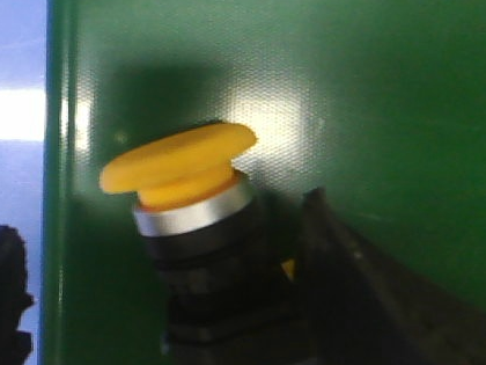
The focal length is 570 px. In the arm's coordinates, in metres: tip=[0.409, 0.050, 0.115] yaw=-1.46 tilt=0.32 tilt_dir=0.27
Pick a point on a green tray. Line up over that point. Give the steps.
Green tray: pixel (376, 77)
Spot straight below the gripper: (160, 274)
Offset right in the picture ~ 0.053 m
Offset up in the picture ~ 0.046 m
Picture right, in the arm's axes = (cos(yaw), sin(yaw)) = (cos(-1.46), sin(-1.46)) = (0.111, -0.994)
Picture up, in the arm's axes = (-sin(yaw), cos(yaw)) = (0.994, 0.111)
Move = offset right * picture right + offset up * picture up = 0.053 * (0.111, -0.994) + 0.046 * (0.994, 0.111) = (0.052, -0.048) m
New position = tip + move = (0.409, 0.050) + (0.052, -0.048) = (0.461, 0.002) m
Distance to move = sqrt(0.052**2 + (-0.048)**2) = 0.071 m
Lined up already (within 0.02 m)? 0.071 >= 0.02, so no
